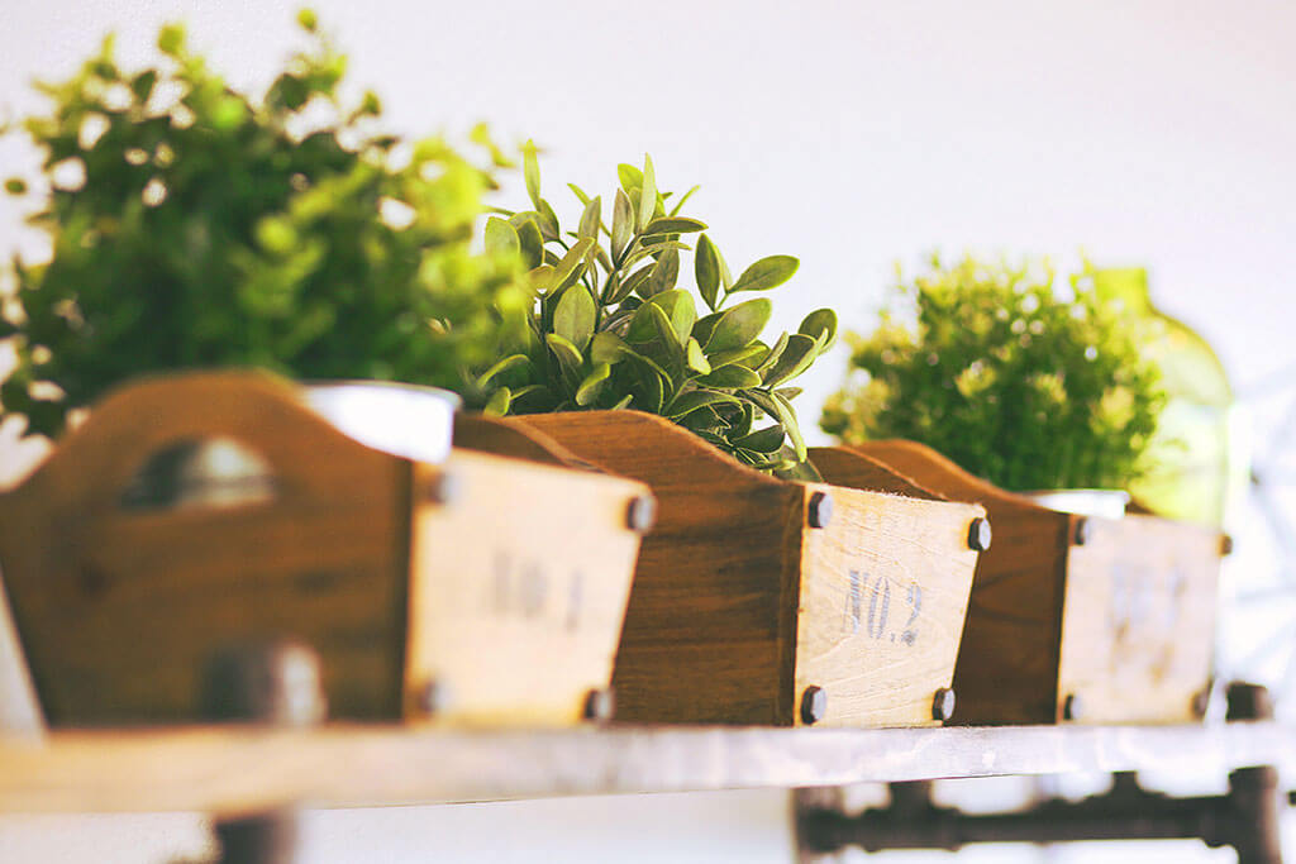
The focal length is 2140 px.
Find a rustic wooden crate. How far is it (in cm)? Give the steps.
Pixel: (775, 586)
Edges: (456, 438), (954, 655)
Size in the image = sqrt((954 - 456)**2 + (655 - 438)**2) = 543 px
True size ~ 22.7 cm
Distance from the camera = focal length * true size / size in the image = 2140 * 22.7 / 543 = 89.5 cm
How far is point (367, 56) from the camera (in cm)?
107.9
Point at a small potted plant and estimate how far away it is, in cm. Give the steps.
Pixel: (724, 478)
Edges: (527, 152), (887, 722)
Size in the image = sqrt((887 - 527)**2 + (722 - 152)**2) = 674 px
True size ~ 29.2 cm
Distance from the camera = focal length * true size / size in the image = 2140 * 29.2 / 674 = 92.7 cm
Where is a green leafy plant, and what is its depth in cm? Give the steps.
Pixel: (648, 324)
Edges: (487, 240), (794, 396)
Size in the image = sqrt((794 - 487)**2 + (396 - 240)**2) = 344 px
True size ~ 15.1 cm
Distance from the camera = focal length * true size / size in the image = 2140 * 15.1 / 344 = 93.9 cm
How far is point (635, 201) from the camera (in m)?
0.980
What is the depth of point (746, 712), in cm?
87.9
